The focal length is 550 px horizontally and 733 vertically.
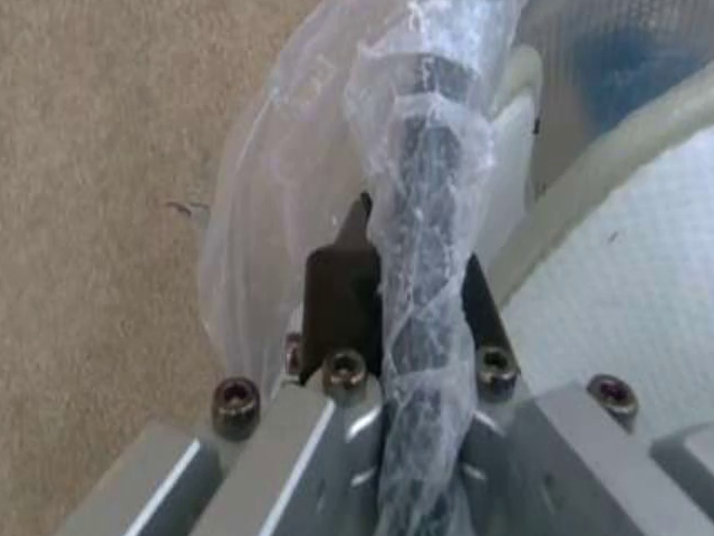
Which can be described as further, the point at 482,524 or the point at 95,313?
the point at 95,313

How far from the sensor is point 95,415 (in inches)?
14.34

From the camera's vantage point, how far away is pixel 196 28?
0.43 m

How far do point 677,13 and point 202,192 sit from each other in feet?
1.04

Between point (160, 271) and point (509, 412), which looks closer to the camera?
point (509, 412)

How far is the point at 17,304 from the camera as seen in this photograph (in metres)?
0.37

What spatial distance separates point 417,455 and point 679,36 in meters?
0.15

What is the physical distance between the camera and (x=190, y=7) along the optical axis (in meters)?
0.43

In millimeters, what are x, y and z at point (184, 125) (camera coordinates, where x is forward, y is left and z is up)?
(414, 133, 82)

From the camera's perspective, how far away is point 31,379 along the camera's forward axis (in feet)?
1.19

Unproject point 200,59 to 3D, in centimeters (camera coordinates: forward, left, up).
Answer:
(42.7, 12.5, 12.4)

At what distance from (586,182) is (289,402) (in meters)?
0.10

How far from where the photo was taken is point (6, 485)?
346mm

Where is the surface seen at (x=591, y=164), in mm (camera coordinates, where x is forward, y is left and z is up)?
(146, -61, 20)

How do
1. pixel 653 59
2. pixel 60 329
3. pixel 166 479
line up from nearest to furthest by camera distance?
pixel 166 479, pixel 653 59, pixel 60 329

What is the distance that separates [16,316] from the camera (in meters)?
0.37

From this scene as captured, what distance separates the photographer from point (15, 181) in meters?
0.39

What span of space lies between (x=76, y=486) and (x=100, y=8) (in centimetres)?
27.2

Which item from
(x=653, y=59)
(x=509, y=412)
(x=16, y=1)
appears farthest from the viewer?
(x=16, y=1)

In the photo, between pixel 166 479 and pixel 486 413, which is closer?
pixel 166 479

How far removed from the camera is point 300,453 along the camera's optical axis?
81 mm

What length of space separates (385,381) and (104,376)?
1.063 ft
